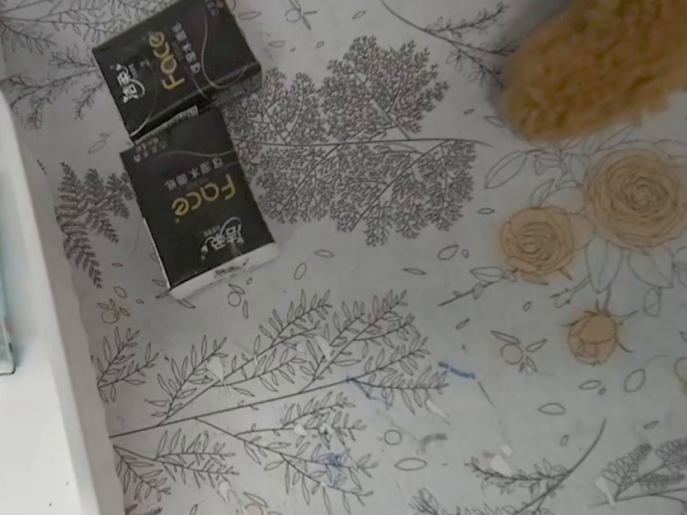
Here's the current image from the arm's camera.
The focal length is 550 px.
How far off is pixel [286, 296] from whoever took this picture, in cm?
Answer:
23.8 centimetres.
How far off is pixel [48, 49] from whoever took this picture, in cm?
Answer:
25.8 centimetres.
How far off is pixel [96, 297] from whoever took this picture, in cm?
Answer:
23.0 centimetres.
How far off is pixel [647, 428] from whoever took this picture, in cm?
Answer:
23.9 centimetres.
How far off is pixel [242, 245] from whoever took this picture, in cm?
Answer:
21.9 centimetres.
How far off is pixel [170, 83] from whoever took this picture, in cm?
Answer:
23.2 centimetres.
